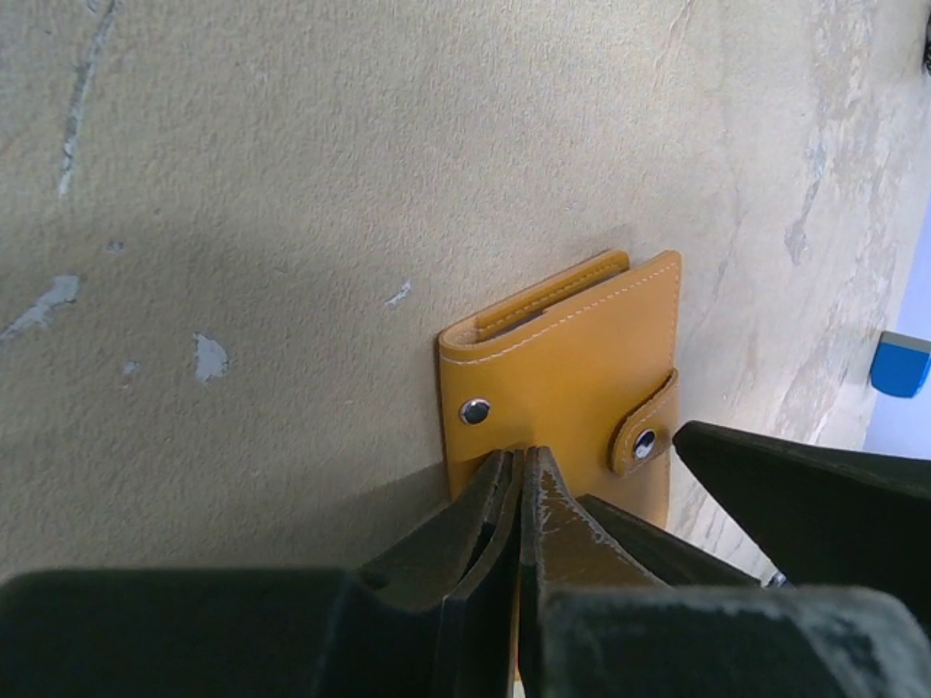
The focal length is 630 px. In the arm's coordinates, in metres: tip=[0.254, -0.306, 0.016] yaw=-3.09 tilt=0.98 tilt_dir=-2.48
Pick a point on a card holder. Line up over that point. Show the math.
Card holder: pixel (556, 362)
Going straight down, the gripper lands at: (488, 446)
Error right in the picture ≈ 0.010 m
Error up in the picture ≈ 0.023 m
Picture right, in the arm's axes = (cos(yaw), sin(yaw)) = (cos(-3.09), sin(-3.09)) = (-0.999, -0.052)
Picture up, in the arm's axes = (-sin(yaw), cos(yaw)) = (0.052, -0.999)
Move = error right × picture right + error up × picture up = 0.010 × (-0.999, -0.052) + 0.023 × (0.052, -0.999) = (-0.009, -0.023) m
New position = tip + move = (0.254, -0.306) + (-0.009, -0.023) = (0.245, -0.329) m
Distance to move = √((-0.009)² + (-0.023)²) = 0.025 m
Already lined up (within 0.02 m)? 0.025 ≥ 0.02, so no
